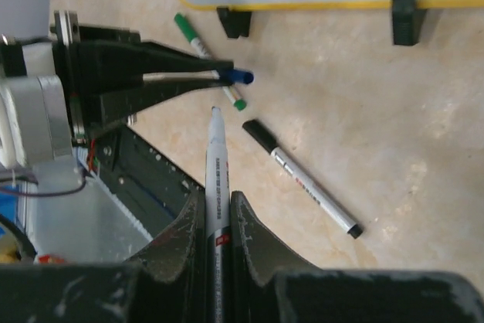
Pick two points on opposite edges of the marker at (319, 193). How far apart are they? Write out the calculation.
Real size ~ 13.8 cm
Endpoints: (248, 121), (360, 235)
Size in pixels = sqrt((360 - 248)**2 + (235 - 121)**2) = 160 px
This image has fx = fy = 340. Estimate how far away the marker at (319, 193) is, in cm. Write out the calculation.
Depth = focal length * real size / size in pixels = 340 * 13.8 / 160 = 29.3 cm
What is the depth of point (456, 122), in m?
0.208
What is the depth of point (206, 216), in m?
0.109
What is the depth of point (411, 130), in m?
0.227
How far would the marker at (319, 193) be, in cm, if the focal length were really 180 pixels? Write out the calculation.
Depth = focal length * real size / size in pixels = 180 * 13.8 / 160 = 15.5 cm
